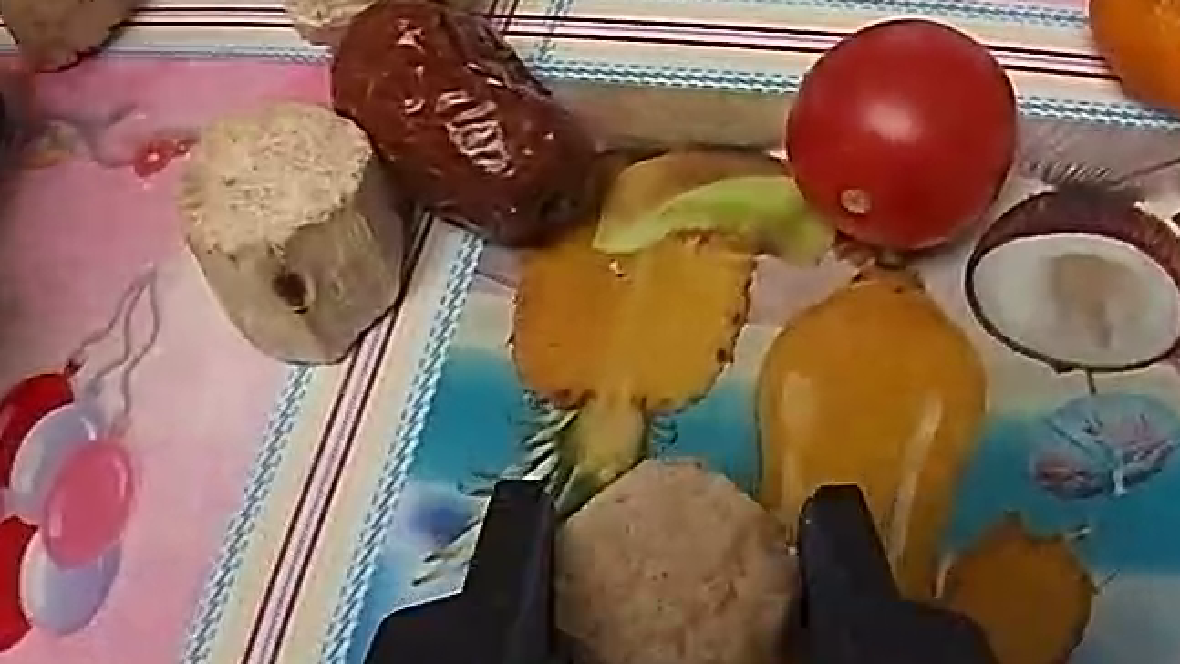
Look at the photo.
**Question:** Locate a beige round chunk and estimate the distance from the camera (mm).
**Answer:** x=675, y=599, 112 millimetres

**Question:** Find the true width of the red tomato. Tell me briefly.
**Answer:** 31 millimetres, roughly.

